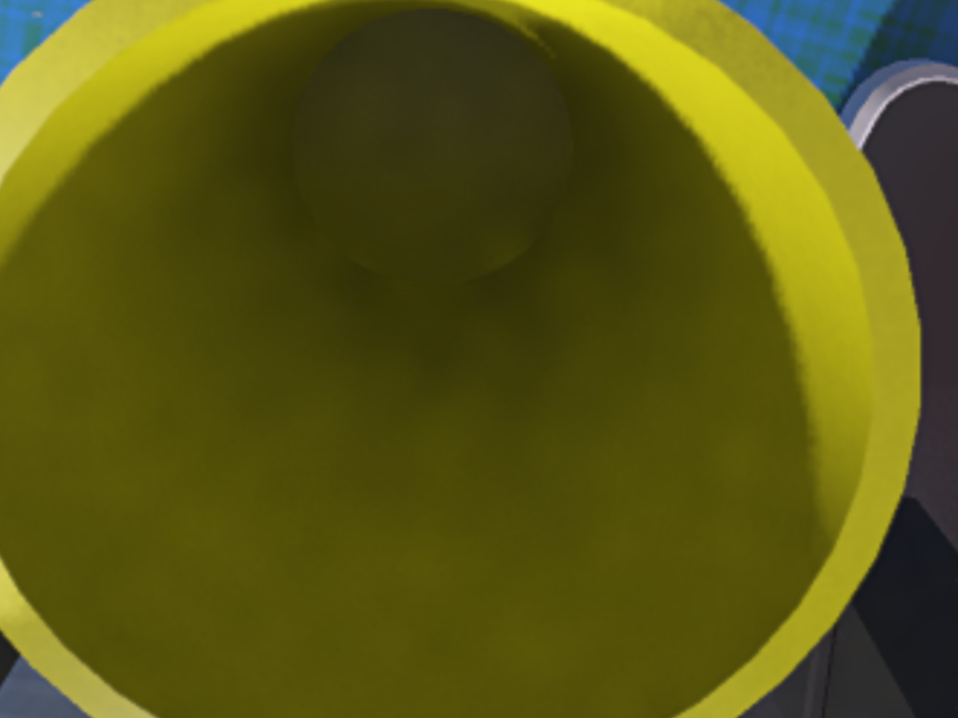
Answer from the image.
You point straight at the cup at (x=409, y=363) after moving 0.1 inches to the right and 0.7 inches up.
In this image, the depth of the cup at (x=409, y=363) is roughly 5.1 inches.
